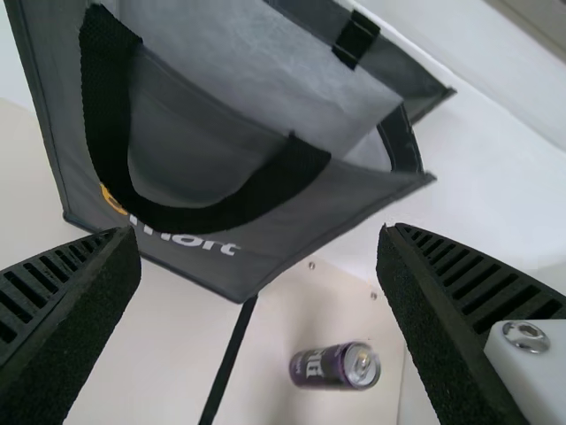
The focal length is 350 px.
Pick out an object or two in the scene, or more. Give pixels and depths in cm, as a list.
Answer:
- can (334,366): 43.1 cm

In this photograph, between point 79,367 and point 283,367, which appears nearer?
point 79,367

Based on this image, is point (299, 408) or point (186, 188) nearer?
point (186, 188)

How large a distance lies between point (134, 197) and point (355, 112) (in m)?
0.216

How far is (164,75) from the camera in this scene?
18.0 centimetres

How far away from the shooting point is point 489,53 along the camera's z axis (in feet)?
1.488

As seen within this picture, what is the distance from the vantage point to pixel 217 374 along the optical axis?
49.3 centimetres

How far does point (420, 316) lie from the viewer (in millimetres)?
82

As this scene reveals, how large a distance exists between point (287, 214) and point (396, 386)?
0.484 meters

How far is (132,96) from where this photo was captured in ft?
0.659

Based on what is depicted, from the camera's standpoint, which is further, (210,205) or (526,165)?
(526,165)

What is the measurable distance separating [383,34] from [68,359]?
325mm

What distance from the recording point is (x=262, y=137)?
194 millimetres

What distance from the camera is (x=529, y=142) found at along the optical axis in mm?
345

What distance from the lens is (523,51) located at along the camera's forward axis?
17.41 inches

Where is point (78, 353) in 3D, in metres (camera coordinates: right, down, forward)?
(-0.046, 0.032, 0.077)

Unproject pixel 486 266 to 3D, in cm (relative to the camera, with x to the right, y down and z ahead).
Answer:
(4.9, 1.3, 8.3)

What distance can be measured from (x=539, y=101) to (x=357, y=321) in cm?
44.4
